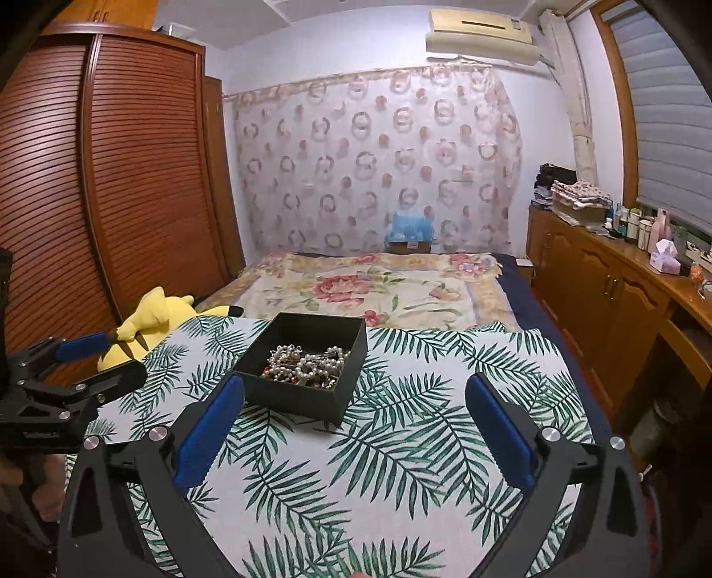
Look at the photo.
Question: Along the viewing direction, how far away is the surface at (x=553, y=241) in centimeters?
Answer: 145.7

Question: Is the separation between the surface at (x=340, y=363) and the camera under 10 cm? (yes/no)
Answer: no

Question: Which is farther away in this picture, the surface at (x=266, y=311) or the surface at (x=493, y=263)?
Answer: surface at (x=493, y=263)

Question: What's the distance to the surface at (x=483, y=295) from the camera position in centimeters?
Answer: 105.8

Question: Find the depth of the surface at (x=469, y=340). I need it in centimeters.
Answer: 37.1

